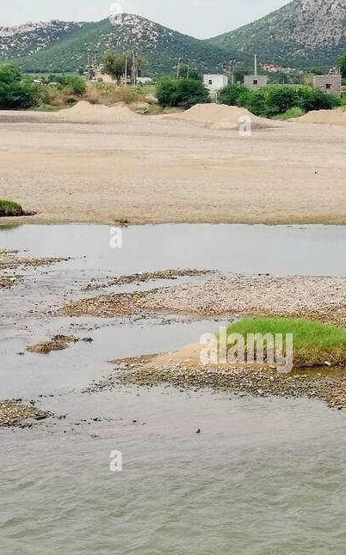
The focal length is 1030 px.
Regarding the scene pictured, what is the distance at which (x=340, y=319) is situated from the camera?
2500 centimetres

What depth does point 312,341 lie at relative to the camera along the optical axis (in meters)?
21.9

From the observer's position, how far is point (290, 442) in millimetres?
17019

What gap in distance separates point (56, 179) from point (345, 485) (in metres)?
42.0

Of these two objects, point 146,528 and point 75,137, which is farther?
point 75,137

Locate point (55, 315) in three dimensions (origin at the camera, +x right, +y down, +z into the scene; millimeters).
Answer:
(-3035, 1005, 27080)

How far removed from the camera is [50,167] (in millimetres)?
59483

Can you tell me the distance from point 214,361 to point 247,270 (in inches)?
446

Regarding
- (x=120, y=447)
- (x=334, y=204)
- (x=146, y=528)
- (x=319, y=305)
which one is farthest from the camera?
(x=334, y=204)

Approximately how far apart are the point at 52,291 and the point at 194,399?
1125 cm

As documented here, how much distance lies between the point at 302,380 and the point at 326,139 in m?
55.9

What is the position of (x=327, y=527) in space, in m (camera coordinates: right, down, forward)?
(2.07, 3.36, 13.53)

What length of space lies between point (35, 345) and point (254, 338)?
5.11m

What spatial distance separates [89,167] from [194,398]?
134 ft

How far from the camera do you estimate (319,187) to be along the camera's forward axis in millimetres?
52380

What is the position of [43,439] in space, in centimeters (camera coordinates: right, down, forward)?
(-219, 273, 1742)

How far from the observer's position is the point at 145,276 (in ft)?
104

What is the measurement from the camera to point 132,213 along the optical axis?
153 ft

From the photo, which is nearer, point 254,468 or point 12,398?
point 254,468

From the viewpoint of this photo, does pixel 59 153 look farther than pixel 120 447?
Yes

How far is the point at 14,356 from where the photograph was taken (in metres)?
23.1

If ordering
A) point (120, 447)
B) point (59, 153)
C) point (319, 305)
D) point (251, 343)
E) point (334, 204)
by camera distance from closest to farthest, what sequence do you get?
point (120, 447) < point (251, 343) < point (319, 305) < point (334, 204) < point (59, 153)

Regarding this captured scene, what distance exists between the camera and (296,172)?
58392 mm
